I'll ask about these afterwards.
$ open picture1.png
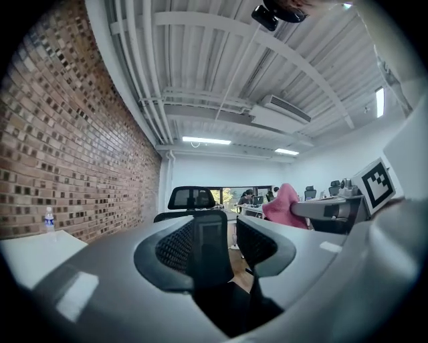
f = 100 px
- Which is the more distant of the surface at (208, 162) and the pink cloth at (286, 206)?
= surface at (208, 162)
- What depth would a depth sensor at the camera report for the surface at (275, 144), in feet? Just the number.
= 11.6
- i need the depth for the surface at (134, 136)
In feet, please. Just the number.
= 4.9
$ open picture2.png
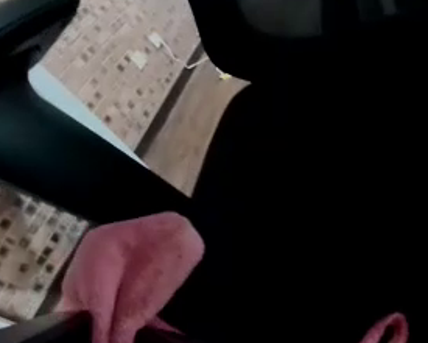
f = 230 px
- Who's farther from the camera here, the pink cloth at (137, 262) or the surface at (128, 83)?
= surface at (128, 83)
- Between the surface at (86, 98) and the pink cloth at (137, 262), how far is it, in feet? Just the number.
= 3.8
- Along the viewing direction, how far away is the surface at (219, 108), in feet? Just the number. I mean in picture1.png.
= 5.3
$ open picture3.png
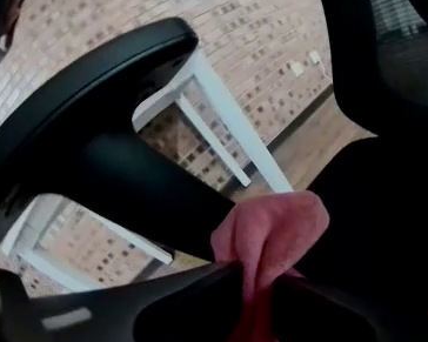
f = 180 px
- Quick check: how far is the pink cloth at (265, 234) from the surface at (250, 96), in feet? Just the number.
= 3.7
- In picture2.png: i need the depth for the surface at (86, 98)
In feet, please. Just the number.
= 3.3
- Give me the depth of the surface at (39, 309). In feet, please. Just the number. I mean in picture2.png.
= 2.5
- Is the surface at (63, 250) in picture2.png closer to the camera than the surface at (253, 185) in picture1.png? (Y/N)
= Y
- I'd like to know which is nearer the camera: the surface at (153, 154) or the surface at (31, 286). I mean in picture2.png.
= surface at (31, 286)
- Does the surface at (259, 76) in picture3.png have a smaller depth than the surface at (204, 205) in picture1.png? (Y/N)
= N
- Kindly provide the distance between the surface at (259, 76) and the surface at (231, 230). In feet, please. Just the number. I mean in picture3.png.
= 3.9
